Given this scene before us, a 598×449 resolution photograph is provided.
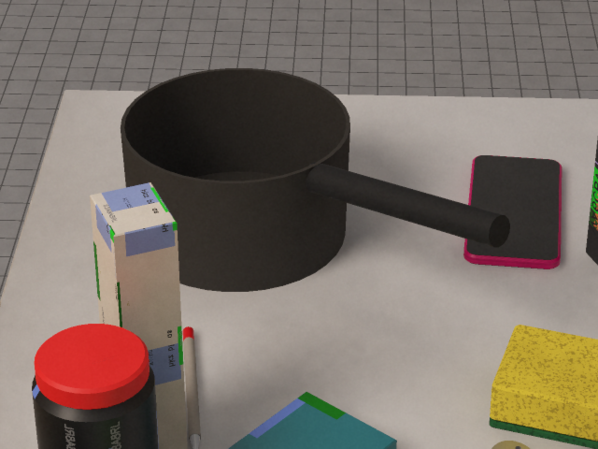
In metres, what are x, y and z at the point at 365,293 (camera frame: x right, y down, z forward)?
(0.049, 0.050, 1.301)

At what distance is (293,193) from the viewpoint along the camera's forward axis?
4.158ft

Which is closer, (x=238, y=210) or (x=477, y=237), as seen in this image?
(x=477, y=237)

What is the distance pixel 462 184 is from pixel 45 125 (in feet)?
6.597

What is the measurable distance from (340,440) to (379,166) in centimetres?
37.9

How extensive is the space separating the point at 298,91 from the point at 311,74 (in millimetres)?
2132

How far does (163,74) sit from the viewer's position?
11.498 ft

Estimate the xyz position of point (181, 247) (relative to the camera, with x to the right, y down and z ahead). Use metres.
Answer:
(-0.085, 0.017, 1.291)

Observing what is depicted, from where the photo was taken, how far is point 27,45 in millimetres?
3608

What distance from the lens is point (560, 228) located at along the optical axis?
135.9cm

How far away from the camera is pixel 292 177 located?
4.131ft

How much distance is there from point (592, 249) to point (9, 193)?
195.1 centimetres

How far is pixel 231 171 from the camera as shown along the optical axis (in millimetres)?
1435

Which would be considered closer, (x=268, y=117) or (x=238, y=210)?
(x=238, y=210)

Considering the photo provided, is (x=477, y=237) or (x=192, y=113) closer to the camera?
(x=477, y=237)

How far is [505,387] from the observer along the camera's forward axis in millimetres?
1153

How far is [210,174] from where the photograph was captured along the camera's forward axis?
1431 mm
